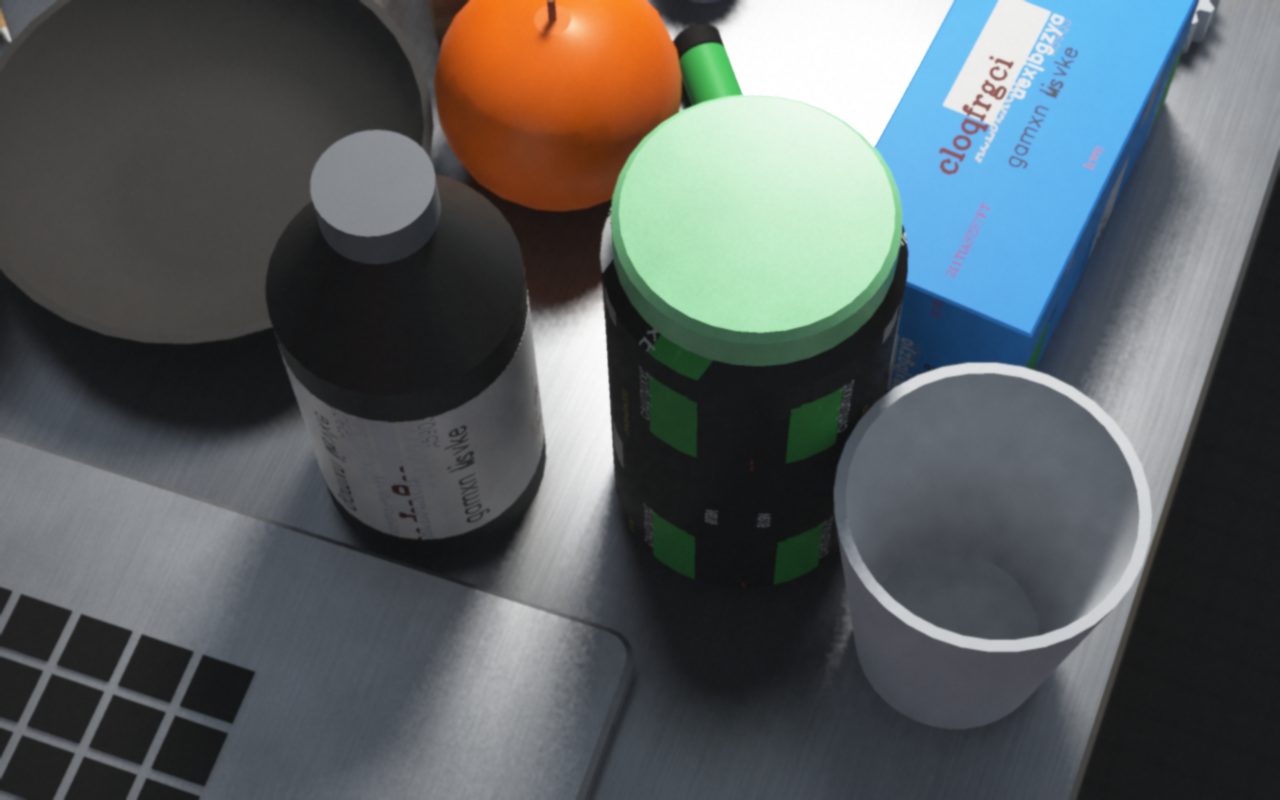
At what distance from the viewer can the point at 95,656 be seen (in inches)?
24.82

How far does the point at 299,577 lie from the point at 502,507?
0.202ft

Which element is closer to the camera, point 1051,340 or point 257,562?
point 257,562

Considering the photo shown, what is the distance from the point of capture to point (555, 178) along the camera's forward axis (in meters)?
0.67

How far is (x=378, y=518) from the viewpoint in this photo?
0.64 m

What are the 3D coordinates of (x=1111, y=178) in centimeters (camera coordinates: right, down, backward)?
(13.6, -6.4, -64.4)

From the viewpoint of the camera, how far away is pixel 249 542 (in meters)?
0.65

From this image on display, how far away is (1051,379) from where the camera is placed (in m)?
0.57

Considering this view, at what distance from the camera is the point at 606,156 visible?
0.66 metres

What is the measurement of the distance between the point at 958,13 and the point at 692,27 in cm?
9.7

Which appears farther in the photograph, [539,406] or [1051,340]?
[1051,340]

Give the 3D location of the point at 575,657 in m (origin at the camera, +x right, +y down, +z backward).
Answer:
(-0.018, 0.073, -0.629)

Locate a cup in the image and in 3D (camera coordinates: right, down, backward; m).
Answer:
(983,536), at (0.098, 0.039, -0.640)

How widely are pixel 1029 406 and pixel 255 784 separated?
0.23m

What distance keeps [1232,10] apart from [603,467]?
26.5 centimetres

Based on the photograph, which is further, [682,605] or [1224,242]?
[1224,242]

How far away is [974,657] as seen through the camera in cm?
54.9

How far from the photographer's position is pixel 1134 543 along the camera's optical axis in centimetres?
55.5

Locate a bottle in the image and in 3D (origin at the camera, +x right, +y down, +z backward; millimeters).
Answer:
(410,349), at (-57, -13, -555)
